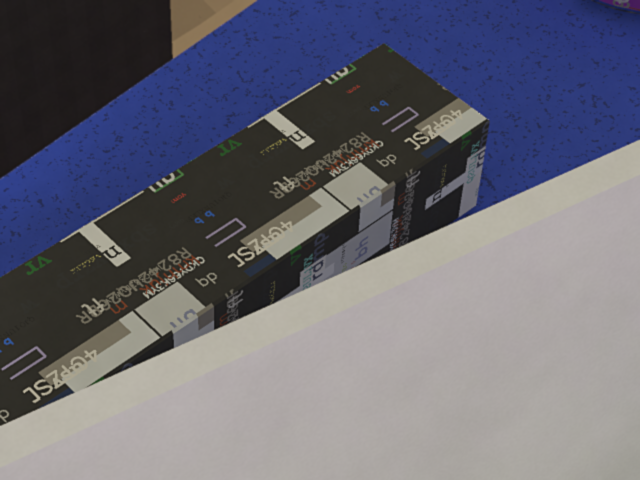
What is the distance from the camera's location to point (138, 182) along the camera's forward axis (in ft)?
1.642

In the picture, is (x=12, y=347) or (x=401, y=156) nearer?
(x=12, y=347)

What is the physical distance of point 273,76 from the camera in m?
0.535

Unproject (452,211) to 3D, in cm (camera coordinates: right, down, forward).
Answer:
(4.1, -0.9, 48.9)

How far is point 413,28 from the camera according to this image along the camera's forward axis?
55.3cm

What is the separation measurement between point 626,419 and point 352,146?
0.469 ft

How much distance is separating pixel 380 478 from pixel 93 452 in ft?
0.251

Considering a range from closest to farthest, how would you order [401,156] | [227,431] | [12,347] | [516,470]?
[227,431], [516,470], [12,347], [401,156]

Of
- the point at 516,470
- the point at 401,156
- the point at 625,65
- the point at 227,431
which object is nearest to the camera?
the point at 227,431

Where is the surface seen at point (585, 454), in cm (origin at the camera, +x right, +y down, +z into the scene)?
(5.8, 4.7, 34.8)

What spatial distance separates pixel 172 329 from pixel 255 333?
0.167 m

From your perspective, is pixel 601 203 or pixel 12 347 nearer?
pixel 601 203

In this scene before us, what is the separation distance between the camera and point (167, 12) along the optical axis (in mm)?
1046

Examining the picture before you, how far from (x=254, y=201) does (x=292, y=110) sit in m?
0.038

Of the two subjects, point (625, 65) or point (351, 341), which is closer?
point (351, 341)

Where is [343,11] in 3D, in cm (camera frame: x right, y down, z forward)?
(0.8, -8.1, 55.8)

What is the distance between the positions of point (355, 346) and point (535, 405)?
68 millimetres

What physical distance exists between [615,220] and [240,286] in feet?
0.531

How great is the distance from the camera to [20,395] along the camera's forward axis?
398 millimetres

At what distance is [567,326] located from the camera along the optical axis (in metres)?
0.300

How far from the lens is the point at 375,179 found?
0.452m

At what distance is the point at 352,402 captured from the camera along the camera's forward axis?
275mm

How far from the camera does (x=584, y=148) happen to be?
0.518 meters
